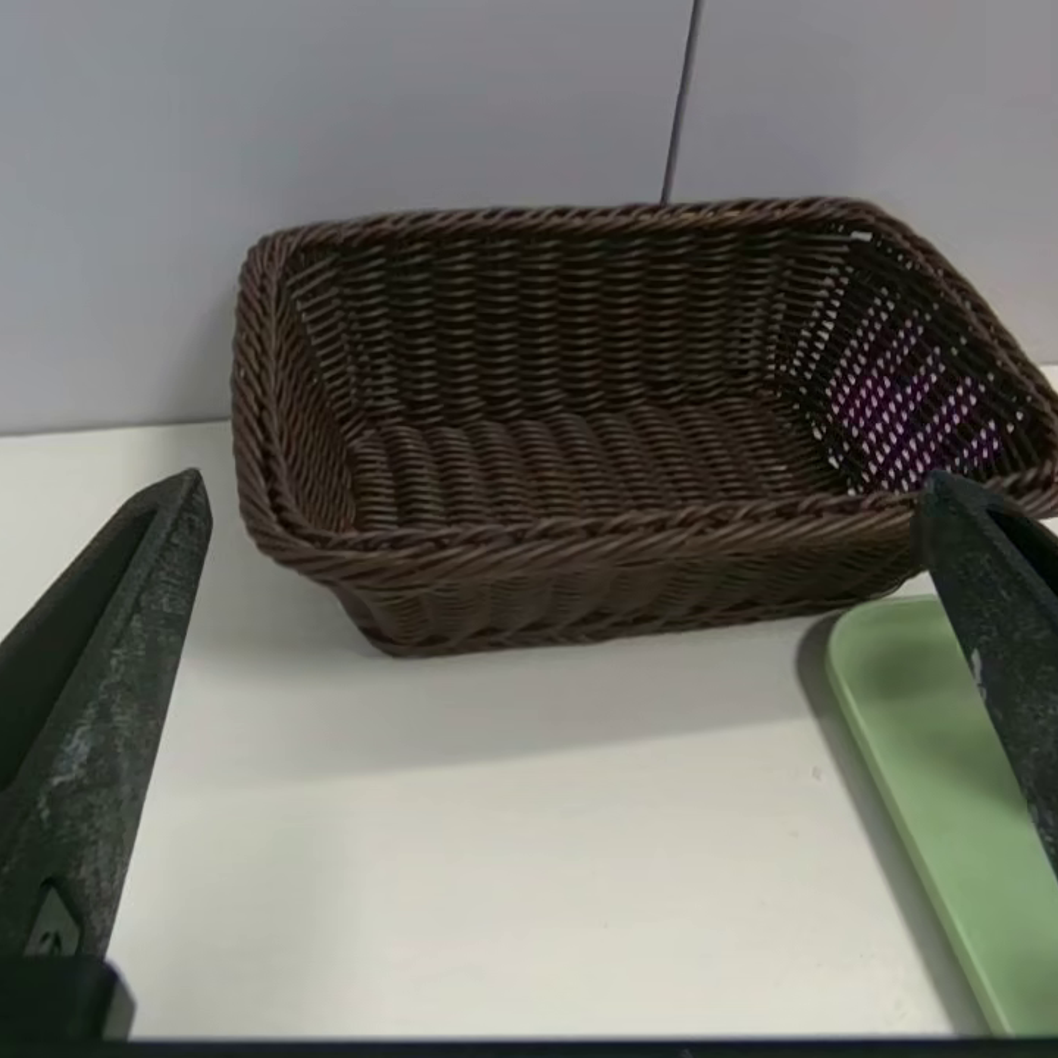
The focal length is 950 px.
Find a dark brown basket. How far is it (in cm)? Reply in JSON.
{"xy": [664, 557], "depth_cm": 29.8}
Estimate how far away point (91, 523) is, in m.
0.424
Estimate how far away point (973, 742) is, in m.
0.352
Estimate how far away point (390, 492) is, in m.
0.425
